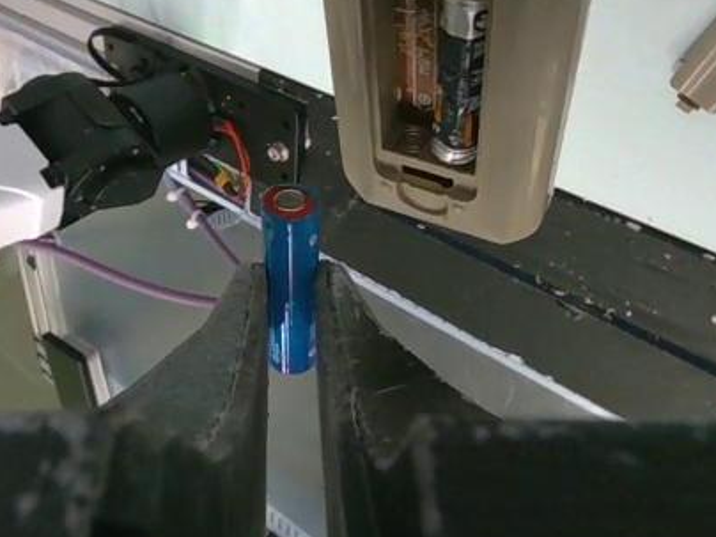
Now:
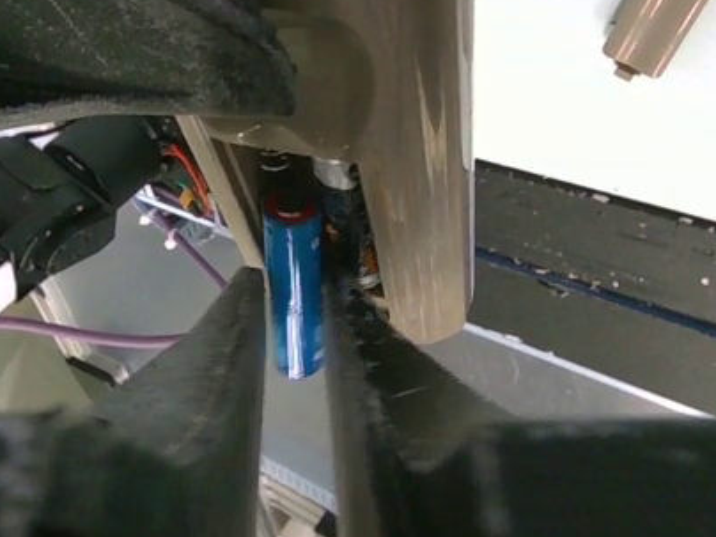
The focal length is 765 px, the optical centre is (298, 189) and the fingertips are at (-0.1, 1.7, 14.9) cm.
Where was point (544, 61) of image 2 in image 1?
[613, 87]
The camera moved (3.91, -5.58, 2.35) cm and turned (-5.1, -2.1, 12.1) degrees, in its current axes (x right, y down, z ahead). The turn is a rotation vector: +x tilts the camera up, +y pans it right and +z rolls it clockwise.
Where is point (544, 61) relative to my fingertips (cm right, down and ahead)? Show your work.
Same point in image 1: (613, 87)
Lens distortion: small
Corrected for the turn = (613, 87) rotated by (5.1, 2.1, -12.1) degrees = (616, -55)
Shift in y = -55 − 61 = -116 px
Pixels from centre = -55 − 189 = -244 px
Depth = (focal length × move down − pixels from centre × move ahead) ÷ shift = (765 × (-5.58) − (-244) × 2.35) ÷ (-116) = (-4268.7 − (-573.4)) ÷ (-116) = -3695.3 ÷ (-116) = 31.9 cm
Right of the camera = (x − centre x) × depth ÷ focal length = (544 − 298) × 31.9 ÷ 765 = 10.3 cm
Down from the camera = (y − centre y) × depth ÷ focal length = (61 − 189) × 31.9 ÷ 765 = -5.3 cm
From the fingertips = (right, down, depth) − fingertips = (10.3, -5.3, 31.9) − (-0.1, 1.7, 14.9) = (10.4, -7.0, 17.0) cm
Between the fingers? no
